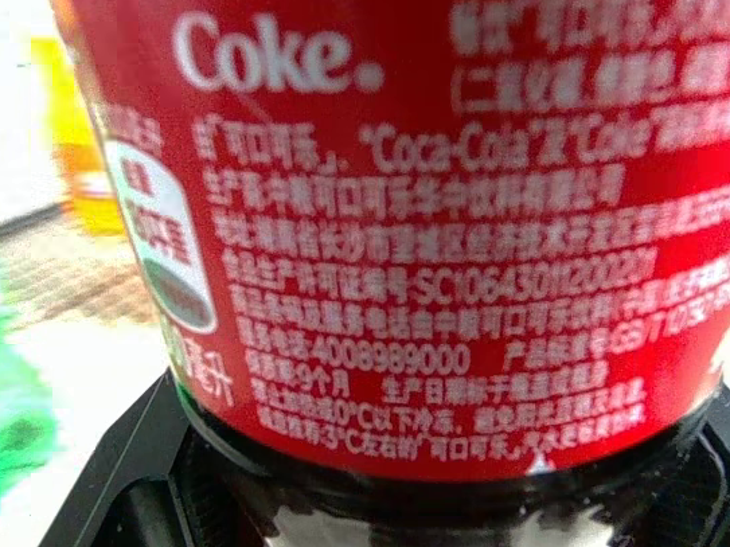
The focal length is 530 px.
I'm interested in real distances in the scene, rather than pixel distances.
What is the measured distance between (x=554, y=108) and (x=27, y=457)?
0.207 meters

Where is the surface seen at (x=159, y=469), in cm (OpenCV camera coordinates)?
(-2.3, 2.2, 6.0)

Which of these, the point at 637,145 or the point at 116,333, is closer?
the point at 637,145

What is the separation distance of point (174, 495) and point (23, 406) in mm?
148

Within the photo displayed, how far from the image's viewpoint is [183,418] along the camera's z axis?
66mm

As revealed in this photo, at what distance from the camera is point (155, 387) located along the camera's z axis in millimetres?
72

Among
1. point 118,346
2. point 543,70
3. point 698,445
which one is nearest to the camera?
point 543,70

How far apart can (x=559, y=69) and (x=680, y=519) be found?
0.057 meters

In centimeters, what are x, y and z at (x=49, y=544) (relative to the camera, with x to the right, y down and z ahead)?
(-3.3, 2.9, 5.6)

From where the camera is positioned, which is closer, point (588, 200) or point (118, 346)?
point (588, 200)

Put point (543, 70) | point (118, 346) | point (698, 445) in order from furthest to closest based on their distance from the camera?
point (118, 346), point (698, 445), point (543, 70)

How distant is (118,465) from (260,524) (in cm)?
1.8

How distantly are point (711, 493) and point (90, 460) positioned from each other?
0.072 metres

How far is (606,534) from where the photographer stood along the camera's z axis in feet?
0.188

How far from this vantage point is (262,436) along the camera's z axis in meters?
0.055

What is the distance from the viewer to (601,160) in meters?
0.041

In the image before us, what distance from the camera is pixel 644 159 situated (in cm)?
4.1

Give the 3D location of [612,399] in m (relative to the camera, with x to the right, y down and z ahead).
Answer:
(0.025, 0.013, 0.053)

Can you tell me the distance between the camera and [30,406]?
0.179 m

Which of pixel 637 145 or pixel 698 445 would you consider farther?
pixel 698 445

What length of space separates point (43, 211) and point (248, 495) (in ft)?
1.172

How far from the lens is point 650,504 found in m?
0.059

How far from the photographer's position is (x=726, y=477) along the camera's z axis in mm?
58
